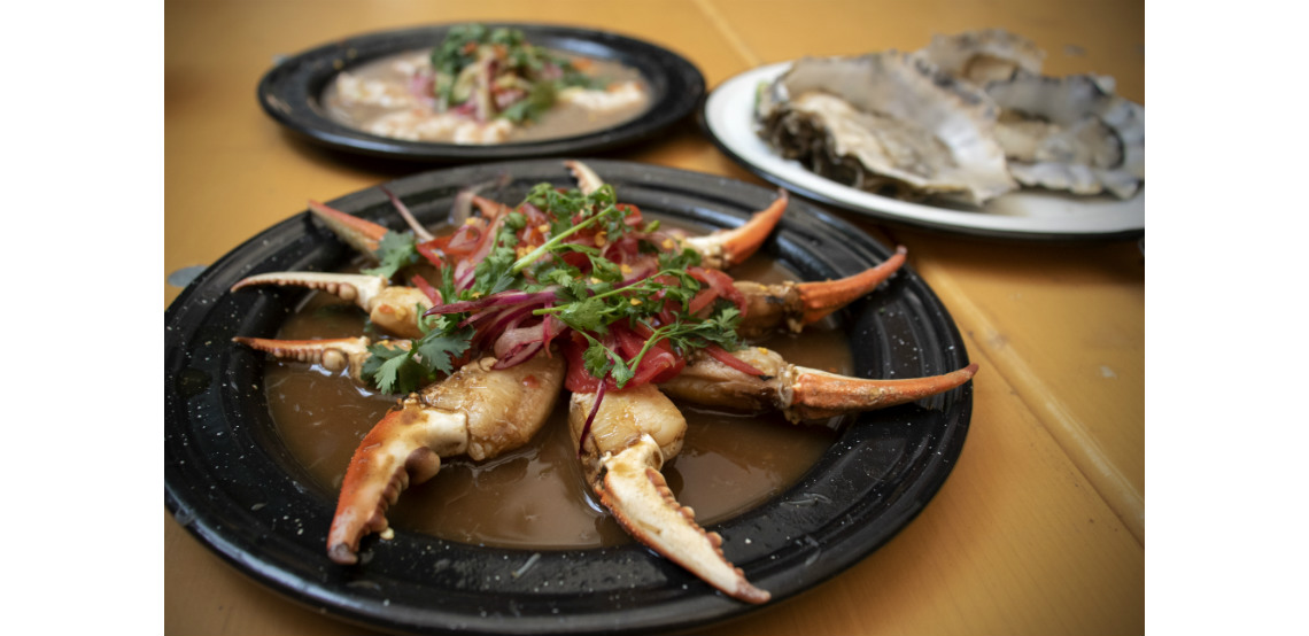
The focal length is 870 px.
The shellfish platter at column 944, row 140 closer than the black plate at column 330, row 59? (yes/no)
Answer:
Yes
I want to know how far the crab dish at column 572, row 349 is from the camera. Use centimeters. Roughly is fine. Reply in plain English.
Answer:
It's about 29 cm away.
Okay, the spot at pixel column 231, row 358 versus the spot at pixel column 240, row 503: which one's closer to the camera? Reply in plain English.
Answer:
The spot at pixel column 240, row 503 is nearer the lens.
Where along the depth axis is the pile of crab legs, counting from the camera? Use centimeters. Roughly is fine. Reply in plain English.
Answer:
I'd estimate 26 cm.
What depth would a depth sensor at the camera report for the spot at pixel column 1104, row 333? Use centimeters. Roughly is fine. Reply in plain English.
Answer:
36 cm.
